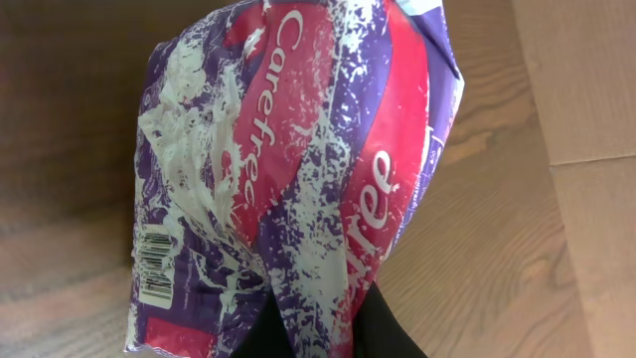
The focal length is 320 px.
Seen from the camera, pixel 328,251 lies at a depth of 6.3 centimetres.
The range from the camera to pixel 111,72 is 16.5 centimetres.
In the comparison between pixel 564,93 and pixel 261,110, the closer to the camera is pixel 261,110.
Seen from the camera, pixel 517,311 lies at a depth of 38.7 centimetres.
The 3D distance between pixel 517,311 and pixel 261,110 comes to 44.5 centimetres.
